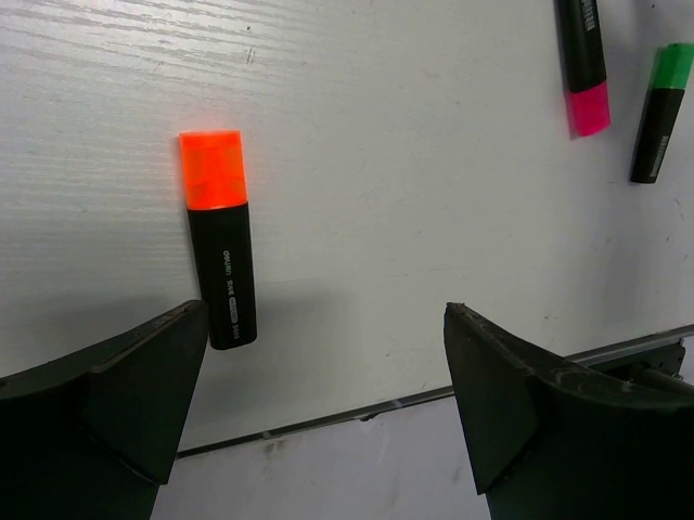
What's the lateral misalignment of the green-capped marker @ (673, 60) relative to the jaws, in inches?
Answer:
Right: 10.1 inches
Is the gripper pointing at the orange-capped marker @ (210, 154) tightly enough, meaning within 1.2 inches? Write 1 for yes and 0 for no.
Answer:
0
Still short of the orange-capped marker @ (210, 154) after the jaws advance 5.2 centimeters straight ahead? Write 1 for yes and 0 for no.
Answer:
1
